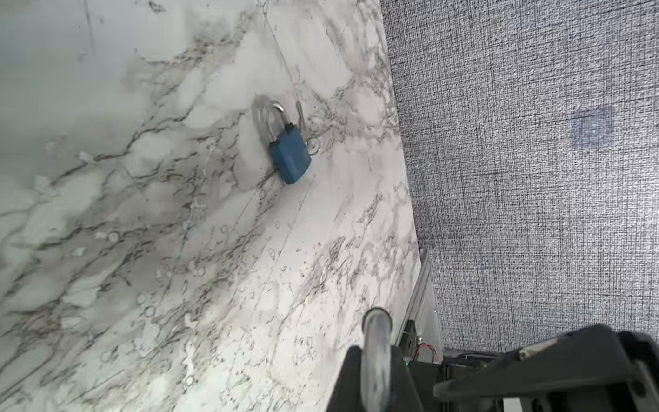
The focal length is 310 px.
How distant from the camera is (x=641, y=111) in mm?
456

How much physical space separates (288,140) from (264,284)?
0.108 m

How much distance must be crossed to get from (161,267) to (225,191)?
0.195 ft

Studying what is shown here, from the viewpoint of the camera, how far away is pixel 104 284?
0.162m

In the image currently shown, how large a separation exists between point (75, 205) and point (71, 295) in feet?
0.117

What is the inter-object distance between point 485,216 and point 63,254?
663 mm

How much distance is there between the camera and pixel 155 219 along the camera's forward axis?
182 millimetres

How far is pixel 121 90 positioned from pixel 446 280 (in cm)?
71.9

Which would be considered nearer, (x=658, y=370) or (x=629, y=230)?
(x=658, y=370)

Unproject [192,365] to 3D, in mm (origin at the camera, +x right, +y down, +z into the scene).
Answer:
(-77, 85, 198)

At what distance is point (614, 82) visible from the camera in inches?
18.11

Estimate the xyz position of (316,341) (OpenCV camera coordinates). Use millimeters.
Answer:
(-9, 118, 306)

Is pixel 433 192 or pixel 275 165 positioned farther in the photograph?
pixel 433 192

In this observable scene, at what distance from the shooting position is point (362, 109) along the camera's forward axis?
17.01 inches

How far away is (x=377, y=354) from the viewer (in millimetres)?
81

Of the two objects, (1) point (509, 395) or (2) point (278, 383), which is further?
(2) point (278, 383)

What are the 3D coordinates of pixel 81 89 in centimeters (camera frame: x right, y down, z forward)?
(-11.0, -5.0, 15.5)

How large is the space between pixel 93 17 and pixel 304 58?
0.185 metres

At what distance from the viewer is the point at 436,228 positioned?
2.286ft

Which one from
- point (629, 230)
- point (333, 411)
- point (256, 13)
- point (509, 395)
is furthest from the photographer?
point (629, 230)

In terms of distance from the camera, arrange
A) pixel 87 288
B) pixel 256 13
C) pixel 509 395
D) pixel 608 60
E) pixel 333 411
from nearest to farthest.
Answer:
1. pixel 333 411
2. pixel 509 395
3. pixel 87 288
4. pixel 256 13
5. pixel 608 60

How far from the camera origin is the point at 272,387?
0.831 feet

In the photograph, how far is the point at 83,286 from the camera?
0.154 m
